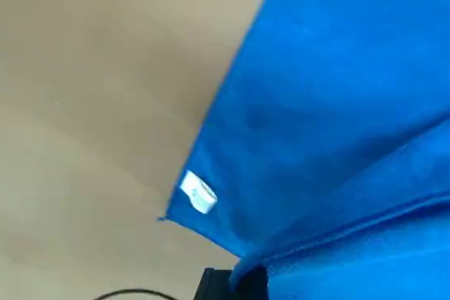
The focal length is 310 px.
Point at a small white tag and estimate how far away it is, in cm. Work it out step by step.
Pixel: (203, 199)
Edges: (183, 179), (211, 207)
Size in the image = sqrt((211 - 183)**2 + (207 - 179)**2) = 40 px
Real size ~ 3.5 cm
Distance from the camera = focal length * real size / size in the image = 310 * 3.5 / 40 = 27.1 cm
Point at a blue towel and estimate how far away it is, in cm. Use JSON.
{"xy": [353, 149], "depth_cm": 24.2}
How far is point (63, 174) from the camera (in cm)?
29.8
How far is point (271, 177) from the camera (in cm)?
26.3
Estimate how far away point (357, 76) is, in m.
0.22
